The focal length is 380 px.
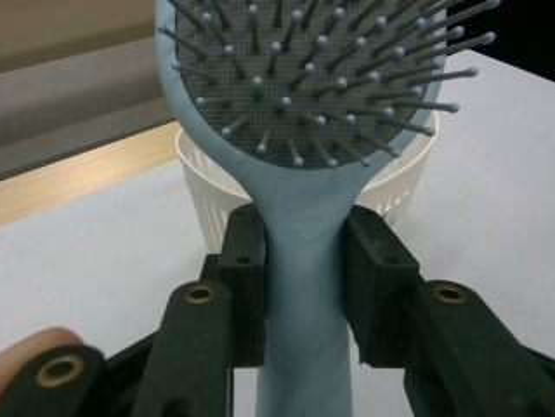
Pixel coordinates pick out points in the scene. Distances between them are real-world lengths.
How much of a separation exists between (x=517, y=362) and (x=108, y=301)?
0.256 metres

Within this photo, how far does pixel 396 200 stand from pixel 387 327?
5.69 inches

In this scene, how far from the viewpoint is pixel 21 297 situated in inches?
10.19

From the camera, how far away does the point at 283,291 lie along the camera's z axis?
0.303 feet

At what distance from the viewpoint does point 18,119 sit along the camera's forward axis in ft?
5.837

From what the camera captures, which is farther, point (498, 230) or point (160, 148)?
point (160, 148)

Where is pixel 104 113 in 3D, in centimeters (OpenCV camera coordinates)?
(-84.0, -46.0, 181.2)

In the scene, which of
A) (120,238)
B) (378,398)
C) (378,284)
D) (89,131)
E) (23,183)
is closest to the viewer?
(378,284)

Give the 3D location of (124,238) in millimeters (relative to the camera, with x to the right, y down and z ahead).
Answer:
(-123, 24, 298)

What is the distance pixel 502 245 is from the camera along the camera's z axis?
0.962ft

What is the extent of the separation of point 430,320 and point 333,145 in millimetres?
42

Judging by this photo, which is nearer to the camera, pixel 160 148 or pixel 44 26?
pixel 160 148

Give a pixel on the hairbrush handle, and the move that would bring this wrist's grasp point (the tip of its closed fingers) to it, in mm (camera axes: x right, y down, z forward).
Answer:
(306, 287), offset (-1, 12, -22)

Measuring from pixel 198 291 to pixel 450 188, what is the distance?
31.7cm

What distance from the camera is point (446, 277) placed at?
27.2 centimetres

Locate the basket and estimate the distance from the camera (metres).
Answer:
(207, 197), 0.207 metres

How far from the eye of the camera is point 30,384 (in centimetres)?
5.3

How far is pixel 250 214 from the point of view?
0.333ft

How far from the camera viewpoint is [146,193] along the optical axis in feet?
1.100
